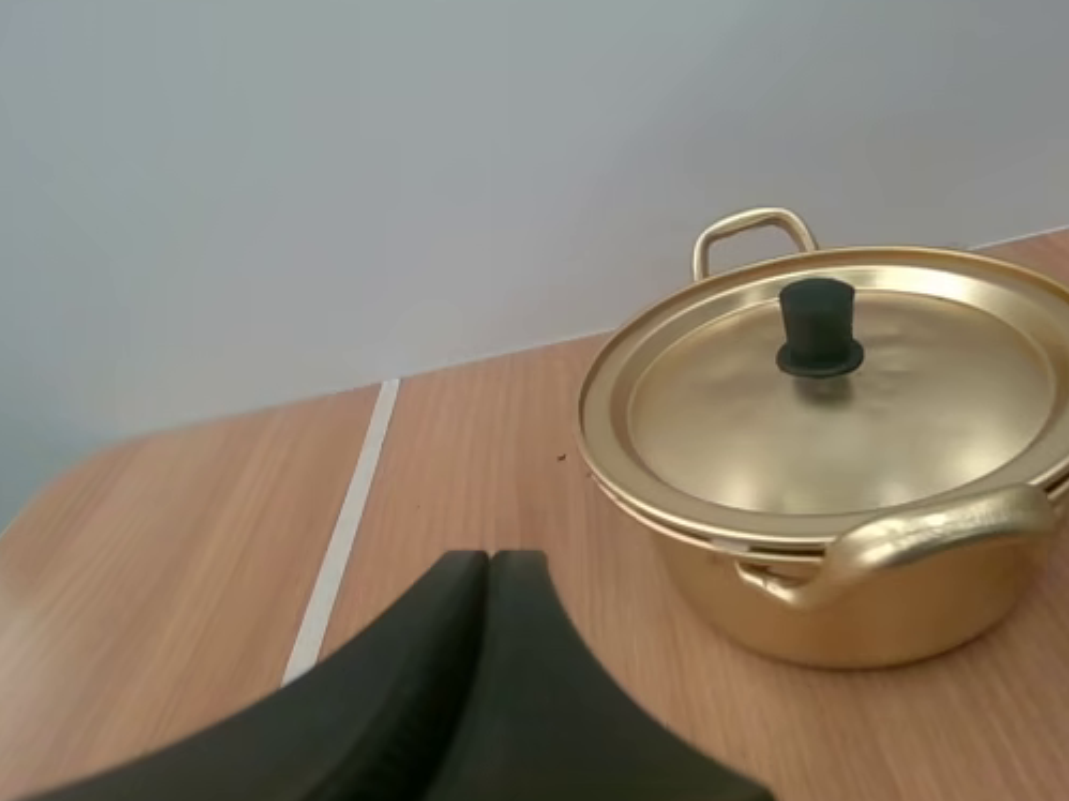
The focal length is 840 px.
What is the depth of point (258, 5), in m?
0.39
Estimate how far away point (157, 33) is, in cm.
39.8
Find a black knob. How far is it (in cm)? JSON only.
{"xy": [821, 348], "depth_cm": 26.4}
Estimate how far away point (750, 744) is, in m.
0.25
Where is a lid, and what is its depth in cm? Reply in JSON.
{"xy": [804, 395], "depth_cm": 25.9}
